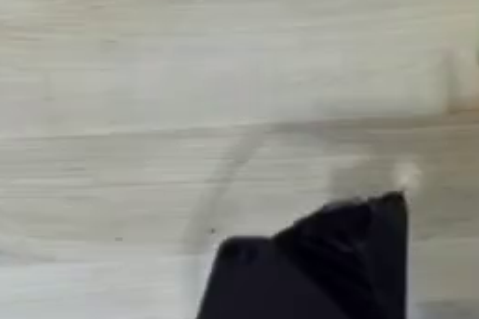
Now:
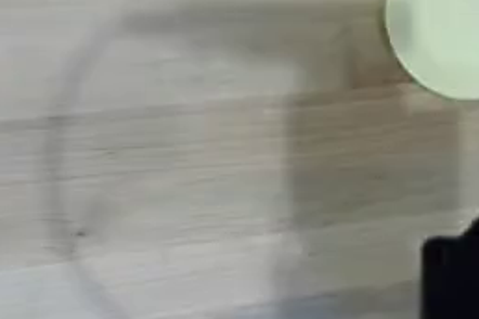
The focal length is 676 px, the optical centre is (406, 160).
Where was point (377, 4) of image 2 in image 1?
[477, 39]
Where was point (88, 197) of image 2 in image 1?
[220, 198]
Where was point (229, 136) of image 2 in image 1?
[341, 151]
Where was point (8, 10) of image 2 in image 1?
[171, 39]
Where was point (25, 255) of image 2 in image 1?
[165, 245]
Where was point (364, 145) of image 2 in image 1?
[461, 165]
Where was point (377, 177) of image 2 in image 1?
[472, 195]
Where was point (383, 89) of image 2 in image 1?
out of view
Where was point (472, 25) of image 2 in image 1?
out of view
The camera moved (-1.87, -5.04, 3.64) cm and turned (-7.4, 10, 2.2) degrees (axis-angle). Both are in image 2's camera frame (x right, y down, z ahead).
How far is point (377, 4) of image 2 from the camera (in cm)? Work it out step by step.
Match in image 1: (477, 39)
Lens distortion: small
Corrected for the turn = (477, 39) rotated by (7.4, -10, -2.2) degrees = (352, -54)
Parallax in y = -54 - 4 = -58 px
Pixels from centre = -54 - 160 = -214 px
Depth = (focal length * move down - pixels from centre * move ahead) / parallax = (676 * (-5.04) - (-214) * 3.64) / (-58) = (-3407.04 - (-778.96)) / (-58) = -2628.08 / (-58) = 45.3 cm
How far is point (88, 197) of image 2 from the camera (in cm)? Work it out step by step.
Match in image 1: (220, 198)
Lens distortion: small
Corrected for the turn = (220, 198) rotated by (7.4, -10, -2.2) degrees = (85, 120)
Parallax in y = 120 - 197 = -77 px
Pixels from centre = 120 - 160 = -40 px
Depth = (focal length * move down - pixels from centre * move ahead) / parallax = (676 * (-5.04) - (-40) * 3.64) / (-77) = (-3407.04 - (-145.6)) / (-77) = -3261.44 / (-77) = 42.4 cm
